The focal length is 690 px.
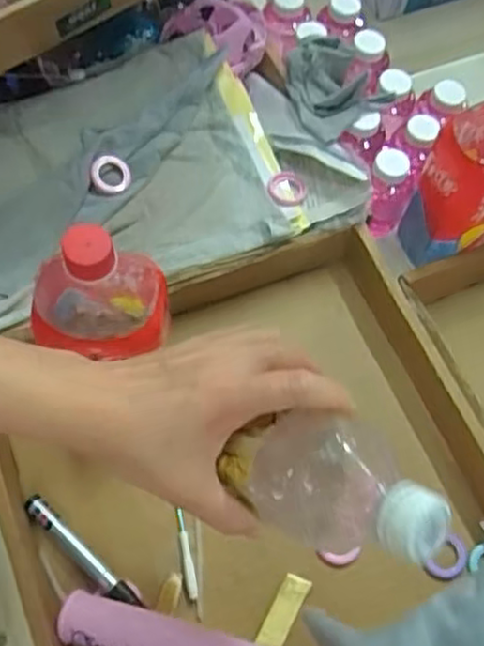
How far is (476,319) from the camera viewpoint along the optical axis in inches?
26.19

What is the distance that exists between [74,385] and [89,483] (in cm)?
24.8

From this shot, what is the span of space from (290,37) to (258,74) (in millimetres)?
52

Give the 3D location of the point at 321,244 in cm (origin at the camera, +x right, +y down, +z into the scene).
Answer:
(7.3, -7.2, 64.3)

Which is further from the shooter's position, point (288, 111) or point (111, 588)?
point (288, 111)

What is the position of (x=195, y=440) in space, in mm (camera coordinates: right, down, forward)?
(-23, 59, 340)

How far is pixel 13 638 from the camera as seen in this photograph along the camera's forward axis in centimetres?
51.9

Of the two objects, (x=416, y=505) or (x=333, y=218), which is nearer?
(x=416, y=505)

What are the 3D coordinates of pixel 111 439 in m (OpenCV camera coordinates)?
(-0.065, 0.059, 0.343)

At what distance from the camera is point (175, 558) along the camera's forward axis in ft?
1.790

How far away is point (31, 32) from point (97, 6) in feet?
0.204

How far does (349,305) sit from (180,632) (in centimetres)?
35.0

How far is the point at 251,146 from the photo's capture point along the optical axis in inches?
26.69

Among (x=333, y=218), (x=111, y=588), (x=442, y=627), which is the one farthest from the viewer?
(x=333, y=218)

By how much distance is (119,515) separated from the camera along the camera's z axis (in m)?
0.561

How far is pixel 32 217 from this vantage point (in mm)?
631

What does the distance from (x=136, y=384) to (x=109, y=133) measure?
379mm

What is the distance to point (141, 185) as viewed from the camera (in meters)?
0.661

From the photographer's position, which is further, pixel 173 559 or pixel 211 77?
pixel 211 77

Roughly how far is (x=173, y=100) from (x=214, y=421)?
1.398 ft

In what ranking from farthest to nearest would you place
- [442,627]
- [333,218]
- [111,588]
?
[333,218]
[111,588]
[442,627]

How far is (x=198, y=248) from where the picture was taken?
62.6 cm

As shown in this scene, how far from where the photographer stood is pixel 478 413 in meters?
0.563
